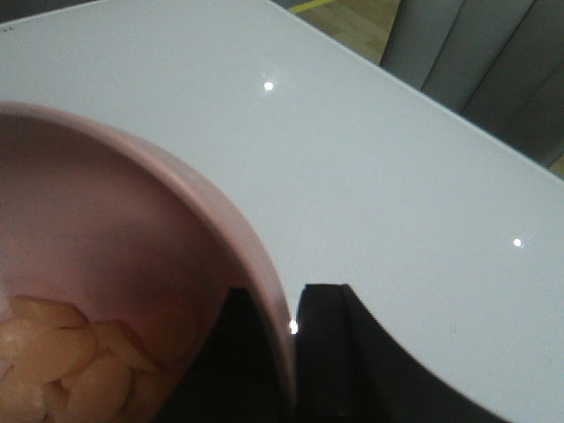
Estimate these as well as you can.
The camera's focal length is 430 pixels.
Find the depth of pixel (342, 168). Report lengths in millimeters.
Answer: About 494 mm
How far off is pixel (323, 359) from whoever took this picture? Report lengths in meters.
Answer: About 0.088 m
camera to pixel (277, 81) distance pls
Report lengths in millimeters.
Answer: About 583 mm
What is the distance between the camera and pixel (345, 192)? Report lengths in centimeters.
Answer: About 46.9 cm
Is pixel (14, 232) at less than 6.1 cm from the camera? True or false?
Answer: False
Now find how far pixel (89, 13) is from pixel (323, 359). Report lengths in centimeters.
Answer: About 64.3 cm
